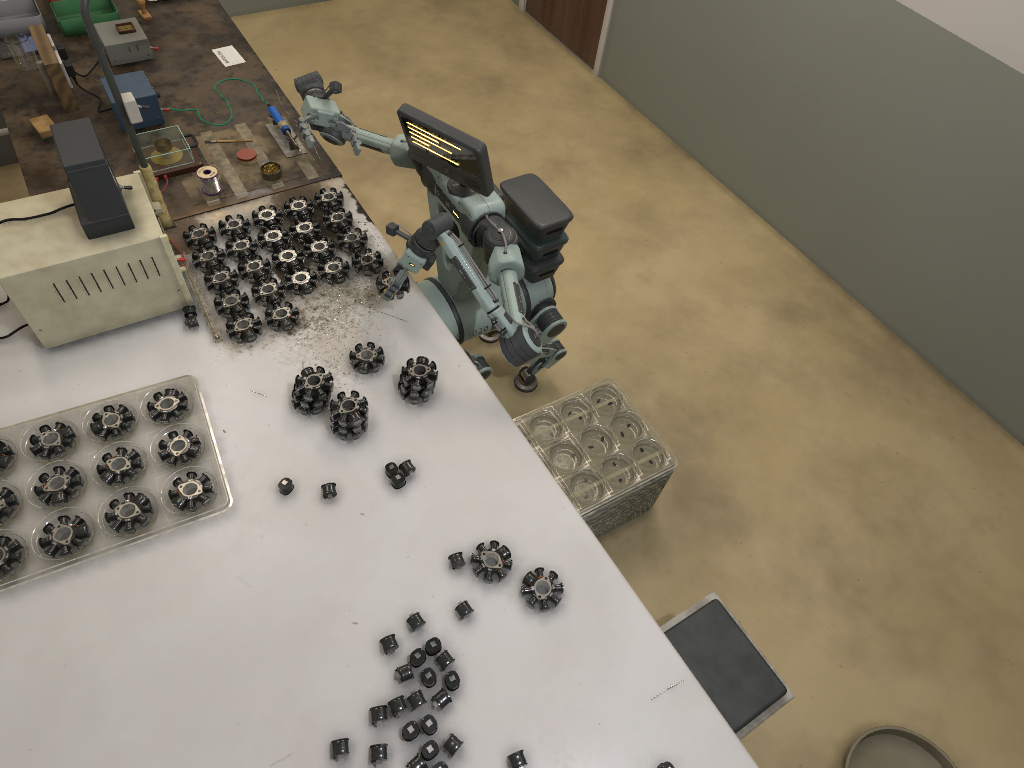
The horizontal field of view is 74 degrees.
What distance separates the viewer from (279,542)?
55.98 inches

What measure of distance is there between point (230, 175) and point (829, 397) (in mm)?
2377

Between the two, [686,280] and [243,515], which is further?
[686,280]

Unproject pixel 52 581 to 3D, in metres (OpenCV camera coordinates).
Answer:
(-0.895, 0.385, 1.330)

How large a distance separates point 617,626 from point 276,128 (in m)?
1.867

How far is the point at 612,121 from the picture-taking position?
12.591 feet

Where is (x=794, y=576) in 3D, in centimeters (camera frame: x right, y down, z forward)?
(95.7, 65.2, 231.2)

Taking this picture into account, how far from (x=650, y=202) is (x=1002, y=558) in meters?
2.115

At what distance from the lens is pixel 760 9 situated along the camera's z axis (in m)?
3.019

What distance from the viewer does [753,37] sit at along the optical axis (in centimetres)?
310.2

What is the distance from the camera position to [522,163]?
352.5cm

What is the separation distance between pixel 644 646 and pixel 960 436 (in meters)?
2.085

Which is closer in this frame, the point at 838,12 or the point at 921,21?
the point at 921,21

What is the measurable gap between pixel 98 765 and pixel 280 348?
93.4 cm

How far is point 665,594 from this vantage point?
7.314ft

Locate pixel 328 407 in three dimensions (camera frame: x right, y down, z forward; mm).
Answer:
(-438, 56, 1630)

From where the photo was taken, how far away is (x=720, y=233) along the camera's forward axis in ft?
10.987

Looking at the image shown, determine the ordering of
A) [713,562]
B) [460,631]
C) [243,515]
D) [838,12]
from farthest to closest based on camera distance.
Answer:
[838,12] > [713,562] > [243,515] > [460,631]

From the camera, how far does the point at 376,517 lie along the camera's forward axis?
1476mm

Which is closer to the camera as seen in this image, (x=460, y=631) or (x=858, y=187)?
(x=460, y=631)

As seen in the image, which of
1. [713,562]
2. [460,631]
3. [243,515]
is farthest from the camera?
[713,562]

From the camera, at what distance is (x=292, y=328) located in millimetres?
1757

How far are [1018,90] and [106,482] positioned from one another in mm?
2962
